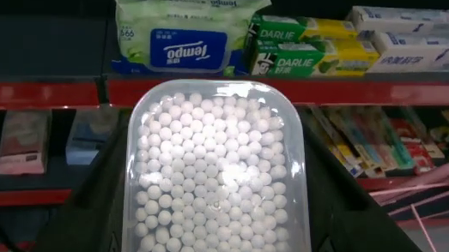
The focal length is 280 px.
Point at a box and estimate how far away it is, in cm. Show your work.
Position in the image: (320, 57)
Edge pixels: (313, 41), (313, 76)
Span in pixels = 76 - 41 = 35 px
True span ≈ 5.0 cm
Depth = focal length × true span / span in pixels = 280 × 5.0 / 35 = 40.0 cm
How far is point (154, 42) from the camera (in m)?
0.347
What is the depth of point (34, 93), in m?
0.396
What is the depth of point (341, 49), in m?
0.404
